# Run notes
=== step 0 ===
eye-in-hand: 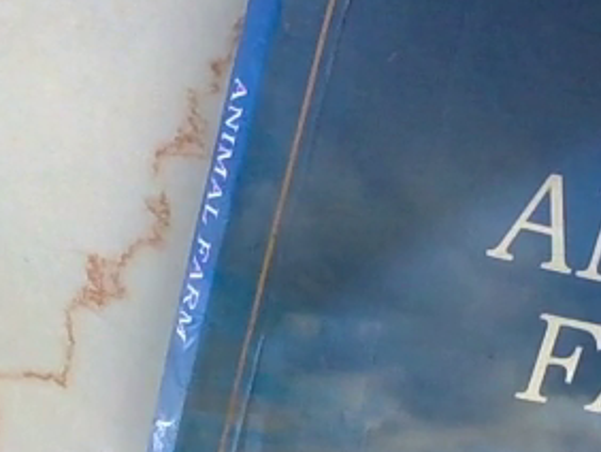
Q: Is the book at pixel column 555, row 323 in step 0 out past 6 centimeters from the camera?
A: yep
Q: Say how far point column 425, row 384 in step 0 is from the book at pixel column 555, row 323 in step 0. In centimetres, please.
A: Somewhere around 2.0 centimeters.
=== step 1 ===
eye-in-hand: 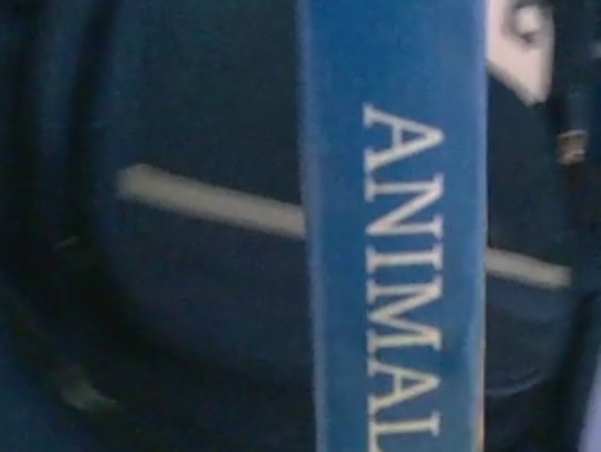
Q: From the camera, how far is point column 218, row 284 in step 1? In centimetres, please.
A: Point column 218, row 284 in step 1 sits about 28.0 centimeters away.
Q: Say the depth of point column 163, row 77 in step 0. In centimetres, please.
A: 11.4 centimeters from the camera.
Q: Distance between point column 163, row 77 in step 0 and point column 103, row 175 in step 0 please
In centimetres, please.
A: Somewhere around 1.5 centimeters.
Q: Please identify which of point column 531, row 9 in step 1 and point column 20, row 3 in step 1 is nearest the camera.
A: I'd say point column 20, row 3 in step 1.
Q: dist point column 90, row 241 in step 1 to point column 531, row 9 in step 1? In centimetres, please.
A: About 27.6 centimeters.
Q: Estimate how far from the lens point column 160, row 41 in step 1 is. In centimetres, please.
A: The camera is 27.8 centimeters from point column 160, row 41 in step 1.
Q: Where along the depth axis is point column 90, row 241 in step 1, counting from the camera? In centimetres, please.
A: 26.1 centimeters.
